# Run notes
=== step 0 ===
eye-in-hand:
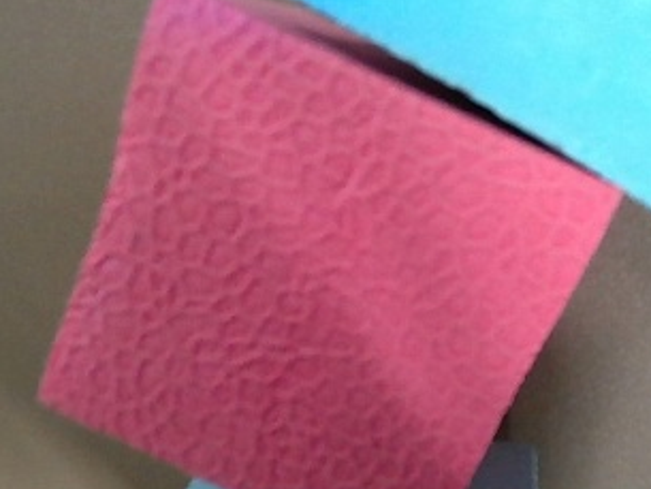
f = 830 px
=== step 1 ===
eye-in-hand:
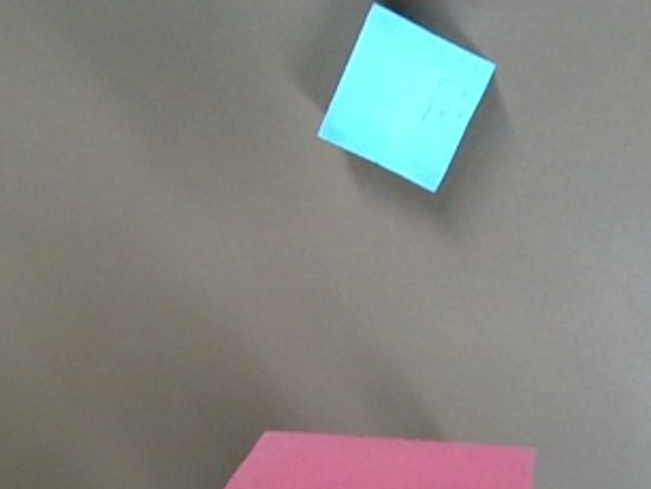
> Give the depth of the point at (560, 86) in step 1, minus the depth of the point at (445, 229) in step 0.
12.5 in.
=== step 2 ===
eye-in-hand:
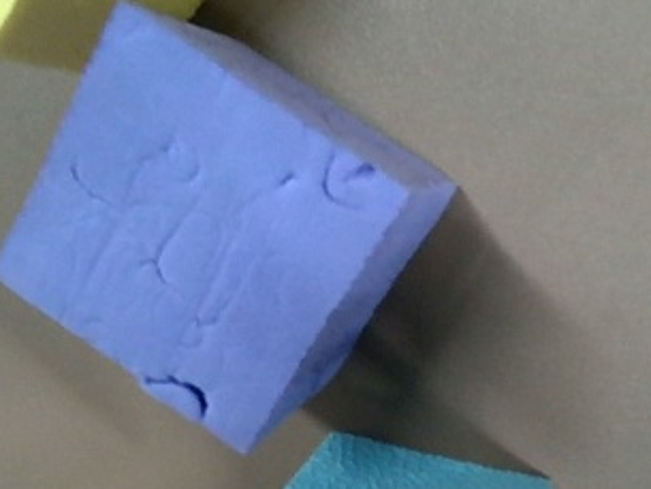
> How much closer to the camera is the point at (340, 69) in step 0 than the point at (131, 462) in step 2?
5.3 in.
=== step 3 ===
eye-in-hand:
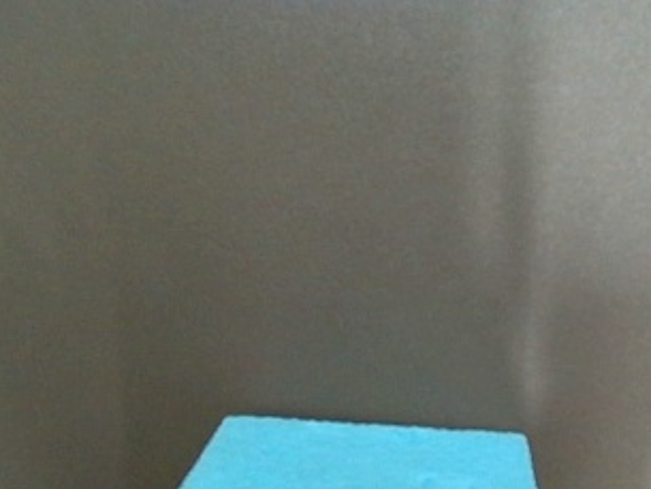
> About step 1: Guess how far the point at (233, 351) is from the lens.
Approx. 18.4 in.
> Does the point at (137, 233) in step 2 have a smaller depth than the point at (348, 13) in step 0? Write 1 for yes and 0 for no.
0
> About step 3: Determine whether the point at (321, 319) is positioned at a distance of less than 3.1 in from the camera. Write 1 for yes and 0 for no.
0
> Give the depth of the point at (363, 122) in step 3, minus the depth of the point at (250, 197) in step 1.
-11.7 in.
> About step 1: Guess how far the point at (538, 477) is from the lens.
Approx. 17.8 in.
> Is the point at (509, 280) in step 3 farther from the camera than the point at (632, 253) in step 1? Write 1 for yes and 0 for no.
0
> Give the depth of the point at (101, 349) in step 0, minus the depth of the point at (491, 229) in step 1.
-12.7 in.
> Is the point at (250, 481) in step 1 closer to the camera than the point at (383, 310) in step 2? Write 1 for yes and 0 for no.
1
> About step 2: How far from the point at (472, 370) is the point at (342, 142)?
Approx. 3.1 in.
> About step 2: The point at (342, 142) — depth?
Approx. 6.0 in.
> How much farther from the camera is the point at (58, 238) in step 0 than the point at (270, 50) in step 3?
1.2 in.
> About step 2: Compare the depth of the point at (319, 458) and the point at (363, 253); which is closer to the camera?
The point at (363, 253).
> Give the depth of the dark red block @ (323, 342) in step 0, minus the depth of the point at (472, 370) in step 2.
-3.9 in.
